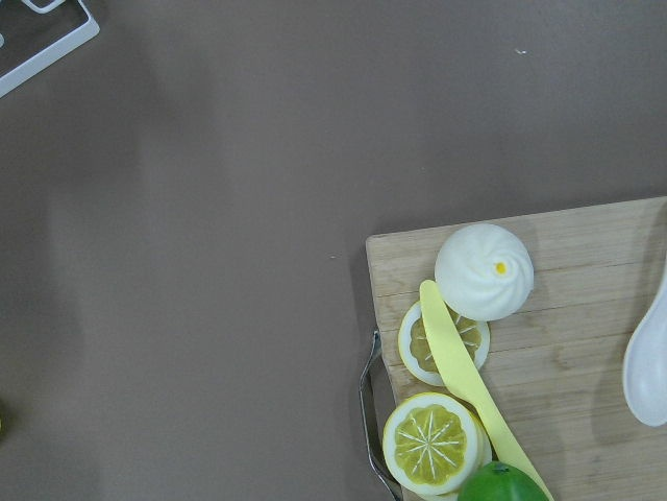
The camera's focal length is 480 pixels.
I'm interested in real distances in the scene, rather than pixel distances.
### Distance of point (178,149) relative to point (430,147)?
It comes to 17.7 cm.

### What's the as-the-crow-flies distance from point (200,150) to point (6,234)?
Around 14.4 cm, point to point.

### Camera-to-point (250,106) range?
34.3 cm, roughly.

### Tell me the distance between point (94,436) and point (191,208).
Somewhere around 16.4 cm.

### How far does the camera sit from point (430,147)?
34.3 cm from the camera.

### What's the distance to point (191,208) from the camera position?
About 33.5 cm.

